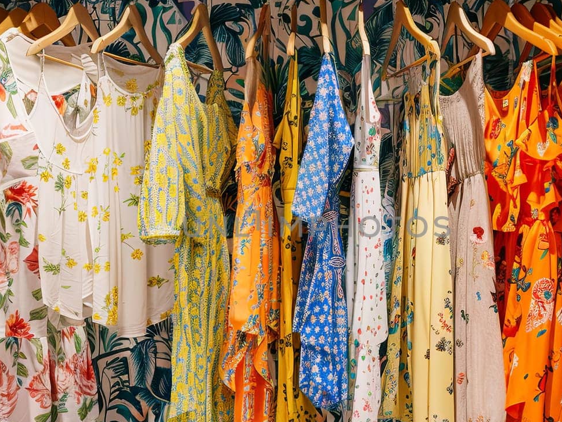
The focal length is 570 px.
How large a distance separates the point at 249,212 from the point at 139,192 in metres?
0.32

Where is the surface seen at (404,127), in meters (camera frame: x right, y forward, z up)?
(0.31, 1.43, 0.21)

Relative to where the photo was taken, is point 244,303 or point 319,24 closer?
point 244,303

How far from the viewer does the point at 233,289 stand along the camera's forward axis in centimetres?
134

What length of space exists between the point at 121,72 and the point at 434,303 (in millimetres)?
958

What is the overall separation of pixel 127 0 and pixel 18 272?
85 cm

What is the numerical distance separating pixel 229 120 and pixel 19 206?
1.81 ft

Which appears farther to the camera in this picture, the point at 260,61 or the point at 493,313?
the point at 260,61

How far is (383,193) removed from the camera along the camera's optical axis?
1513mm

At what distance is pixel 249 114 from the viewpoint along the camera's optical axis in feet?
4.49

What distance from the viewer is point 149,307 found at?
4.94ft

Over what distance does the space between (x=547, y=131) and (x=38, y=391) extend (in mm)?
1367

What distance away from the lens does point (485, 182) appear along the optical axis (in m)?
1.31

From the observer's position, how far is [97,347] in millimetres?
1754

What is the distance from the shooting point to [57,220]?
4.59ft

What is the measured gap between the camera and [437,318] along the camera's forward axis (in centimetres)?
126

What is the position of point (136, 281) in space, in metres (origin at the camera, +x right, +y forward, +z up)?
(-0.36, 1.46, -0.18)

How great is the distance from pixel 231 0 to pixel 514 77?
84 cm

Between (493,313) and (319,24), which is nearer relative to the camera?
(493,313)

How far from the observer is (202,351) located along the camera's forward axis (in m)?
1.41

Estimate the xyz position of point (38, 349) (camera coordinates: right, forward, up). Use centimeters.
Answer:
(-61, 148, -35)
